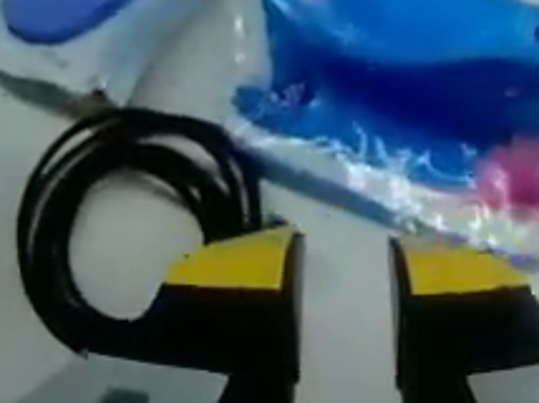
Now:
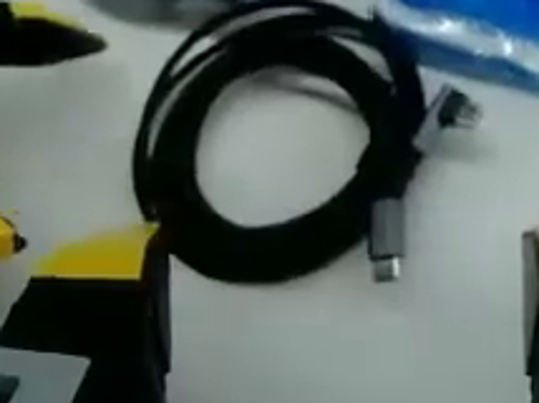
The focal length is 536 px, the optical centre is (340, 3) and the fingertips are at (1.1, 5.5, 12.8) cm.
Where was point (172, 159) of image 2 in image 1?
[48, 251]
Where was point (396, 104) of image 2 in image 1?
[237, 221]
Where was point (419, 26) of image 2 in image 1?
[263, 145]
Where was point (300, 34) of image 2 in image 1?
[155, 142]
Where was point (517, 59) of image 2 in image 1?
[358, 186]
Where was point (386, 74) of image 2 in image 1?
[229, 191]
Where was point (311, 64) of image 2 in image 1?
[163, 173]
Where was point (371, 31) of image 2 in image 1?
[219, 146]
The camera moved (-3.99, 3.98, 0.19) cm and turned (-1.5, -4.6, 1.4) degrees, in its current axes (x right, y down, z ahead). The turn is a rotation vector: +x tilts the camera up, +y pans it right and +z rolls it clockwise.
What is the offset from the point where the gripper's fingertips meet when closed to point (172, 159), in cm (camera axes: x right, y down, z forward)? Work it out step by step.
Match in image 1: (48, 251)
Lens distortion: too large to triangulate
Depth ≈ 18.7 cm
Right of the camera ≈ -6.3 cm
Down from the camera ≈ 5.8 cm
Offset = (right, down, depth) - fingertips = (-6.3, 5.8, 18.7) - (1.1, 5.5, 12.8) = (-7.4, 0.3, 5.9) cm
Would closing now pinch that exact spot? no
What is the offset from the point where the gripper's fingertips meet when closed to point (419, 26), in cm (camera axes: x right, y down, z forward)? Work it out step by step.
Match in image 1: (263, 145)
Lens distortion: small
Without the rotation = (263, 145) rotated by (1.5, 4.6, -1.4) degrees = (310, 130)
Disparity in x = 310 - 419 = -109 px
Pixels from centre = 310 - 340 = -30 px
Depth = (focal length · move right - pixels from centre · move ahead) / disparity = (536 · (-3.99) - (-30) · 0.19) / (-109) = (-2138.64 - (-5.7)) / (-109) = -2132.94 / (-109) = 19.6 cm
Right of the camera = (x - centre x) · depth / focal length = (419 - 340) · 19.6 / 536 = 2.9 cm
Down from the camera = (y - centre y) · depth / focal length = (26 - 3) · 19.6 / 536 = 0.8 cm
Offset = (right, down, depth) - fingertips = (2.9, 0.8, 19.6) - (1.1, 5.5, 12.8) = (1.8, -4.7, 6.8) cm
Would closing now pinch that exact spot? no
